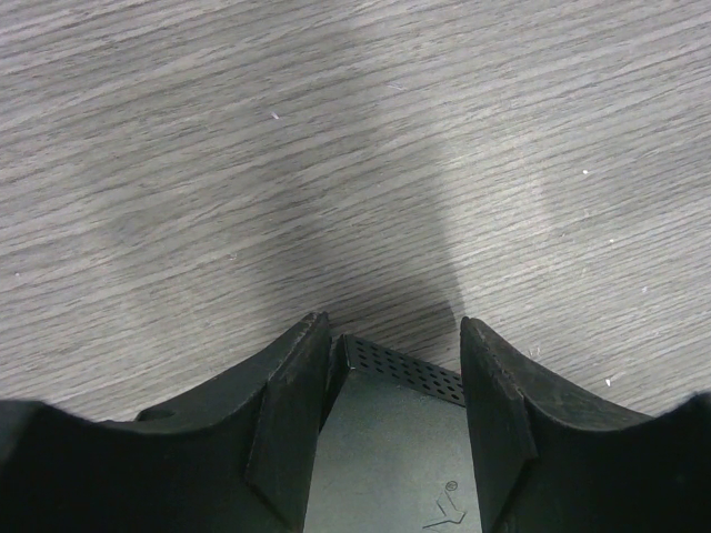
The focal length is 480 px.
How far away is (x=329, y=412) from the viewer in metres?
0.14

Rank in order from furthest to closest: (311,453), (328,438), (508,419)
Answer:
1. (328,438)
2. (311,453)
3. (508,419)

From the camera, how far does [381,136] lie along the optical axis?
0.14 meters

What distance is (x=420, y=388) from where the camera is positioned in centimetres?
14.3

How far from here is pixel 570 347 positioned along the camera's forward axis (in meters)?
0.16

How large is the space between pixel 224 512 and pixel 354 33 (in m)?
0.12

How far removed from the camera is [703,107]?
0.14 meters

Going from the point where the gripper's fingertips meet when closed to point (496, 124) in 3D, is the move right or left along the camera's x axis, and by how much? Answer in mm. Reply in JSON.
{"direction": "right", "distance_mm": 30}

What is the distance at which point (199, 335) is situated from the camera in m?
0.15

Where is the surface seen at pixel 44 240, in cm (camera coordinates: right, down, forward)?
(-8.5, -0.7, 13.9)

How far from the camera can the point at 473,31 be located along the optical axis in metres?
0.13

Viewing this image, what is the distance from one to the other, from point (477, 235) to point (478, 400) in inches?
2.30

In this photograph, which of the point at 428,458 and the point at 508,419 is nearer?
the point at 508,419

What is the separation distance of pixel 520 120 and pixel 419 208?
0.04 meters

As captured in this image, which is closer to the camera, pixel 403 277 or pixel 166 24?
pixel 166 24

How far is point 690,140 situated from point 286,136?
0.13 metres

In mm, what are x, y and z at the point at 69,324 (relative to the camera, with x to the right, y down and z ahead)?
(-82, 17, 145)

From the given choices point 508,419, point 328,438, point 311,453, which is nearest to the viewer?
point 508,419

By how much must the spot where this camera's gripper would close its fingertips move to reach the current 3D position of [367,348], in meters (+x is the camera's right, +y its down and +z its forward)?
(-0.008, 0.006, 0.000)

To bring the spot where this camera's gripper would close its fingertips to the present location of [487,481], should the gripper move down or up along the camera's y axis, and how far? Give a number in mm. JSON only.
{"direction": "down", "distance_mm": 25}

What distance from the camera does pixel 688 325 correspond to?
0.16 meters

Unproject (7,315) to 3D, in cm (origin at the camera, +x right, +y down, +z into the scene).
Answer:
(-9.7, 1.4, 14.3)

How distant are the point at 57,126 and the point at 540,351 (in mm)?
159

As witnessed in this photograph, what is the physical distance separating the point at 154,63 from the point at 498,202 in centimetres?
10.3

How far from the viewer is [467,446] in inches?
5.68

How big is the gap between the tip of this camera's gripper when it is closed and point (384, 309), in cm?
0.7
